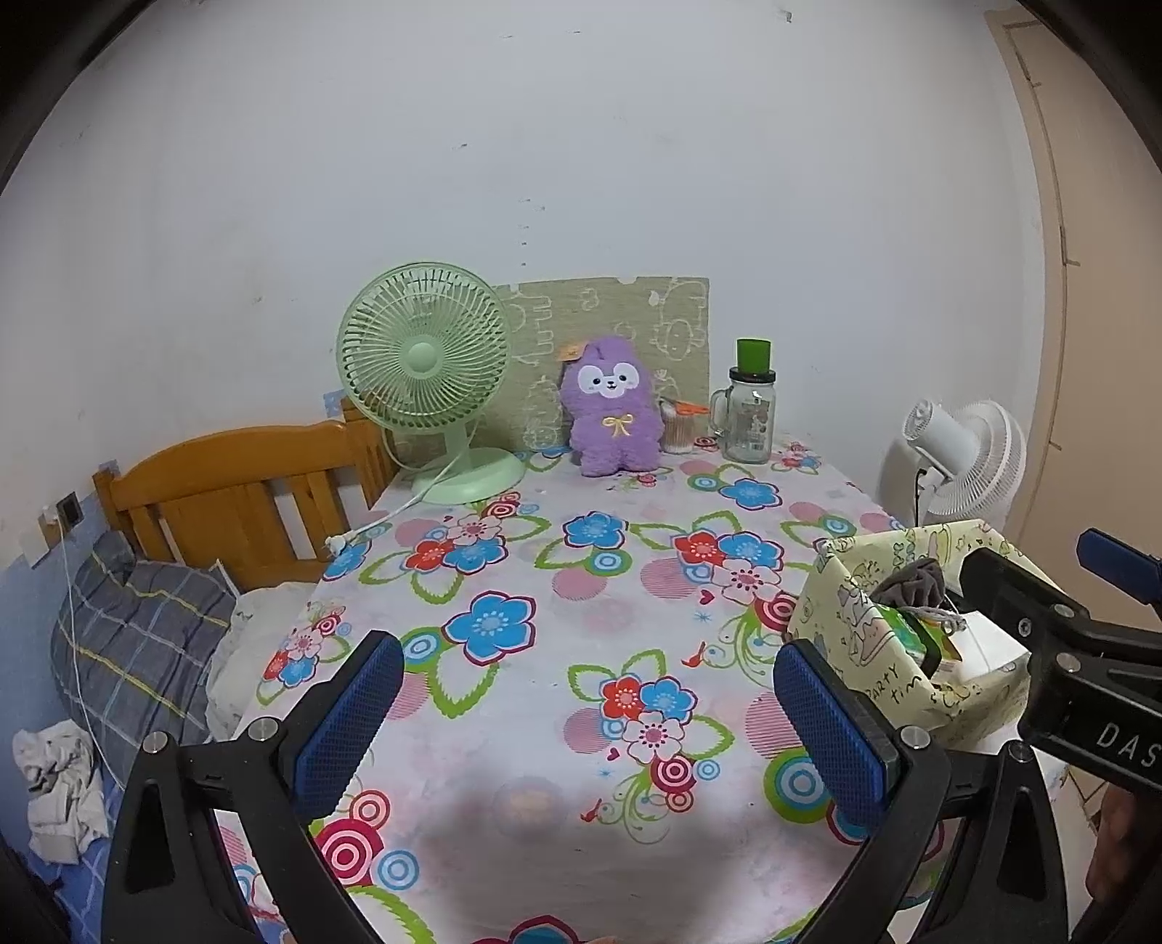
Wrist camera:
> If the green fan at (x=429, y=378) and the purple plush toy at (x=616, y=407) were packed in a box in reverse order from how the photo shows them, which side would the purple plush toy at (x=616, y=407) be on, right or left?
Left
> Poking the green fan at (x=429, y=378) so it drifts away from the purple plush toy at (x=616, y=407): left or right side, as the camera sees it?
Right
